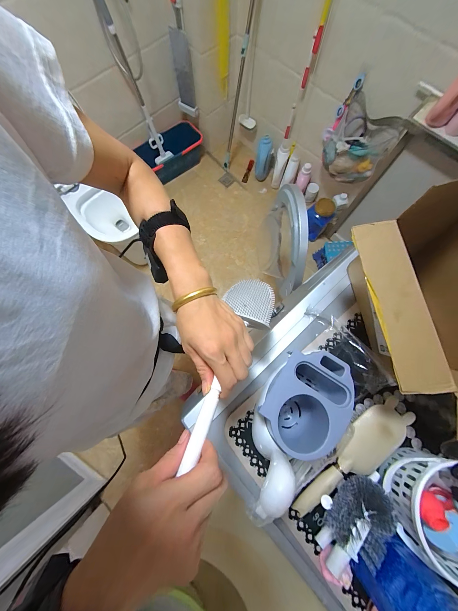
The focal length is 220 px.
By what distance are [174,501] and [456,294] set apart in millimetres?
486

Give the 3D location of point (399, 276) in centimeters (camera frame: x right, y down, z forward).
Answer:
(22.8, -3.8, 29.0)

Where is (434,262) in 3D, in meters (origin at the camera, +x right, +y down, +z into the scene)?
(0.339, -0.070, 0.356)

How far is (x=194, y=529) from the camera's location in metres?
0.180

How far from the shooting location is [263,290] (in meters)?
0.333

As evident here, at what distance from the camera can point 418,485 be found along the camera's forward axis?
301 mm

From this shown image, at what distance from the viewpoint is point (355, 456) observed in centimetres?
35.2

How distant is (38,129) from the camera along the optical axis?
16.7 cm

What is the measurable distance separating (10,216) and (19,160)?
0.037 meters

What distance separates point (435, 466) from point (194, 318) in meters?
0.390

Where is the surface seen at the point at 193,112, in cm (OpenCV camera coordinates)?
(-24.1, -131.4, 147.4)

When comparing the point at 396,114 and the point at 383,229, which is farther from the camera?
the point at 396,114

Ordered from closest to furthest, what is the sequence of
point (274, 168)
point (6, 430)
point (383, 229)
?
point (6, 430) → point (383, 229) → point (274, 168)

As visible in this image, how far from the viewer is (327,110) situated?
1191 mm

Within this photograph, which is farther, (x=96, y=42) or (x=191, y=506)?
(x=96, y=42)

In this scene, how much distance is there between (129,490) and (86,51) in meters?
1.820

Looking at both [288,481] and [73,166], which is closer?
[73,166]

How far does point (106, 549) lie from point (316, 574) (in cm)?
35.8

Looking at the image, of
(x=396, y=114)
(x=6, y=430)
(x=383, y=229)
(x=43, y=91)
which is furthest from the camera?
(x=396, y=114)

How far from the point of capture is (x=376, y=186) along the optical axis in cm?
119.0

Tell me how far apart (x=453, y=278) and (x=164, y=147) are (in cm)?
173.2

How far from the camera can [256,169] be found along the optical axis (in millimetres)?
1694

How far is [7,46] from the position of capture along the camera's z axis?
15.2 centimetres
